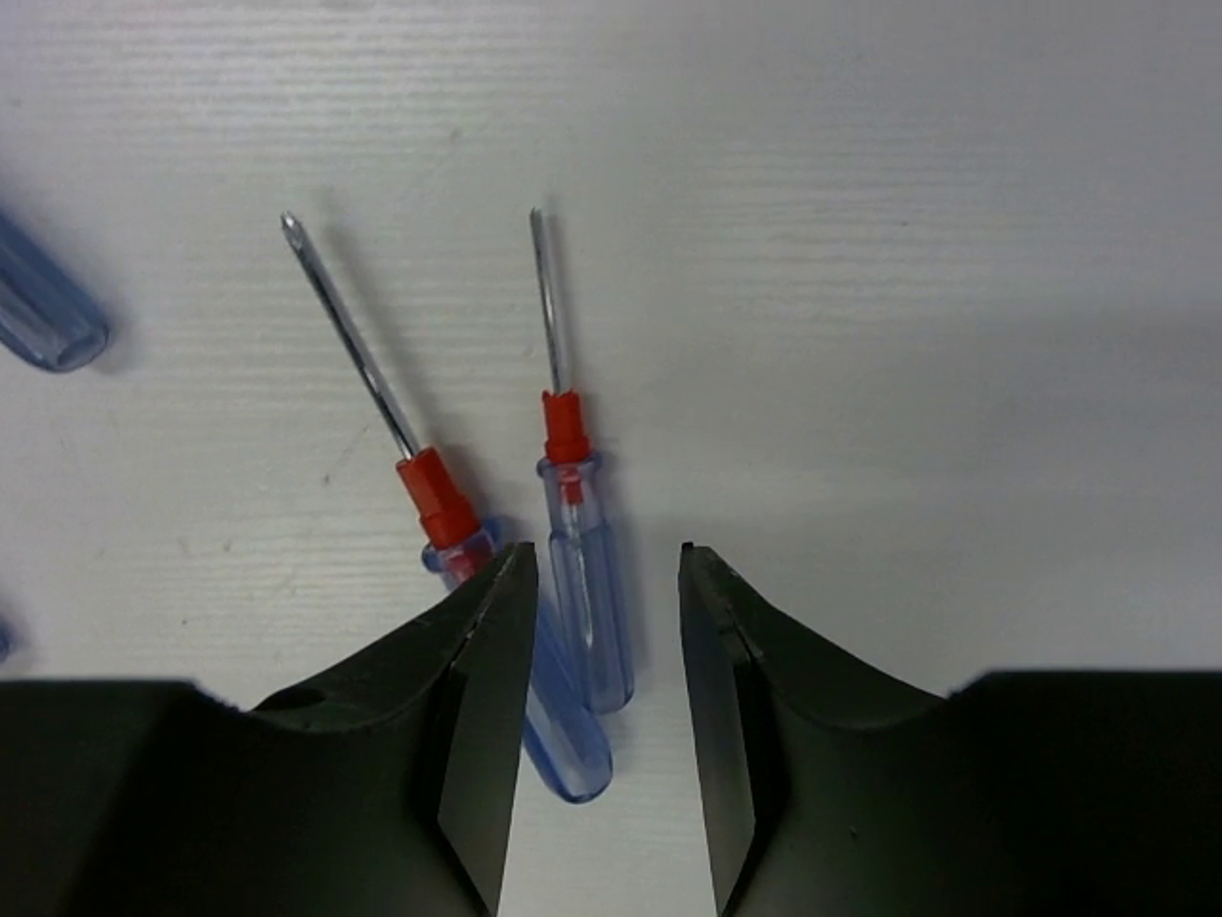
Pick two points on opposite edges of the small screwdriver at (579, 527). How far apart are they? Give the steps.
Actual span ≈ 12.4 cm
Edges: (531, 213), (608, 712)
Span in pixels = √((608 − 531)² + (712 − 213)²) = 505 px
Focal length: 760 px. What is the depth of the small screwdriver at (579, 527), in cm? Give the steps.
Distance = focal length × actual span ÷ span in pixels = 760 × 12.4 ÷ 505 = 18.7 cm
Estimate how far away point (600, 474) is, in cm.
18.7
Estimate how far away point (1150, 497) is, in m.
0.181
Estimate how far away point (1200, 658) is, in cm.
19.2
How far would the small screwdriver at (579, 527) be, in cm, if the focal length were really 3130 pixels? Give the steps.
Distance = focal length × actual span ÷ span in pixels = 3130 × 12.4 ÷ 505 = 76.9 cm
